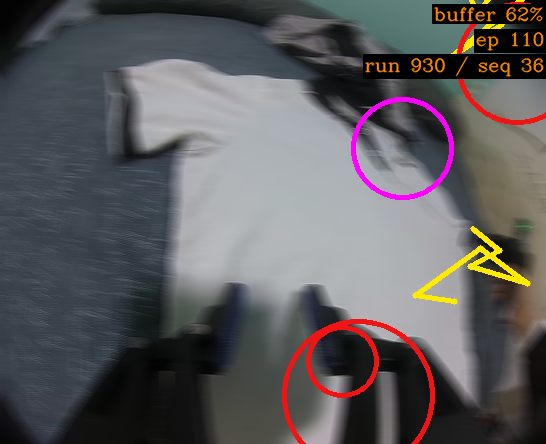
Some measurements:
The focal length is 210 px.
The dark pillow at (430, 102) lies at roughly 61.5 cm from the camera.
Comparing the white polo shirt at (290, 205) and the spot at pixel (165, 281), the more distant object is the white polo shirt at (290, 205).
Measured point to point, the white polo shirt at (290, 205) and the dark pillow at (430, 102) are 98.4 cm apart.
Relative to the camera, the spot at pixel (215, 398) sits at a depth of 9.0 cm.
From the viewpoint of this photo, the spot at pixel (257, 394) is 10.0 cm away.
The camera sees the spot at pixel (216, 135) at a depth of 16.1 cm.
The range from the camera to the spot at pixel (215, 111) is 17.5 cm.
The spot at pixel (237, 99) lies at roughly 19.6 cm from the camera.
